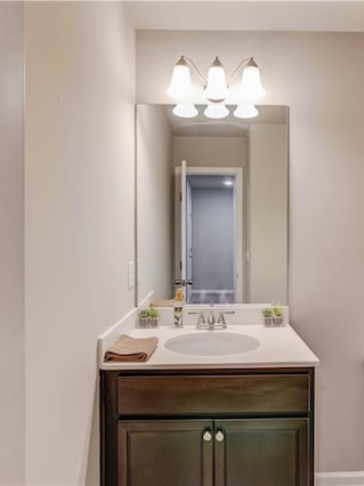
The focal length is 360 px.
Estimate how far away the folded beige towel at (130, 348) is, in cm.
149.6
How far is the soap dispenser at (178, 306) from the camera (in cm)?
194.8
